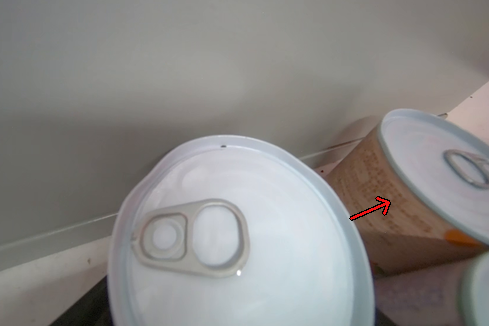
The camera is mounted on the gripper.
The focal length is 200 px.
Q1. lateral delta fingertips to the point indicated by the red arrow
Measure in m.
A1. From here, 0.079 metres to the right.

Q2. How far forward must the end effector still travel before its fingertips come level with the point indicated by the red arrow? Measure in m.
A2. Roughly 0.013 metres.

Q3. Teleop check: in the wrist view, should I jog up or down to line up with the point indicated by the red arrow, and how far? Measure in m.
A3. Estimate: 0.033 metres up.

